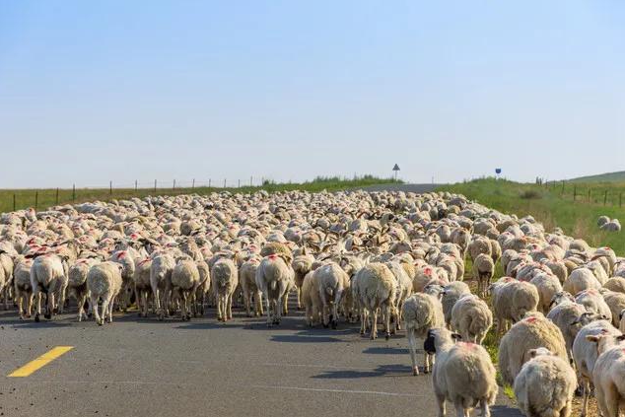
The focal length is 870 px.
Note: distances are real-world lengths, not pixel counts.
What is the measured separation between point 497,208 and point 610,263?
3979 cm

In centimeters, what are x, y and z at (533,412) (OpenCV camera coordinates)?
(273, 252, 1068)

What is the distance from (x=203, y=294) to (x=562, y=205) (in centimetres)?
4506

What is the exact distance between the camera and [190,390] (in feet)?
47.4

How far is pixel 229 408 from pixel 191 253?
44.5ft

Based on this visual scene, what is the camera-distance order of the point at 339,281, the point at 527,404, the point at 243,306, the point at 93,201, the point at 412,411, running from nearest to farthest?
the point at 527,404
the point at 412,411
the point at 339,281
the point at 243,306
the point at 93,201

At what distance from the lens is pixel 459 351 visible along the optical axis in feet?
37.7

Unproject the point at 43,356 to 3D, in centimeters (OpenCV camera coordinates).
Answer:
(-539, 297, 1738)

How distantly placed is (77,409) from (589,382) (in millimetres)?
7955

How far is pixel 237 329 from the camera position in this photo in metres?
20.9

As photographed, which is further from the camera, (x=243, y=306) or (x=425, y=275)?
(x=243, y=306)

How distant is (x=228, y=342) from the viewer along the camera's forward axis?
1905cm

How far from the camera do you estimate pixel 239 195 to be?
6782 cm

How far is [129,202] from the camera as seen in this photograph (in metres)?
60.6

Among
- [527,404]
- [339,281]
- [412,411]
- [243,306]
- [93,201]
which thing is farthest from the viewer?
[93,201]

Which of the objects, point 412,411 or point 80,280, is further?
point 80,280

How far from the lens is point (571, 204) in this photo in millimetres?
64978

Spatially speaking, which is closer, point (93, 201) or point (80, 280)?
point (80, 280)

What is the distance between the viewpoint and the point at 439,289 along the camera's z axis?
18.0m

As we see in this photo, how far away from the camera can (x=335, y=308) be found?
21.0m

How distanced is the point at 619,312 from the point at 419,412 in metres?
5.56

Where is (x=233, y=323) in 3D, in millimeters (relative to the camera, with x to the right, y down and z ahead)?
(-2005, 2915, 21893)

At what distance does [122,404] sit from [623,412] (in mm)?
7412
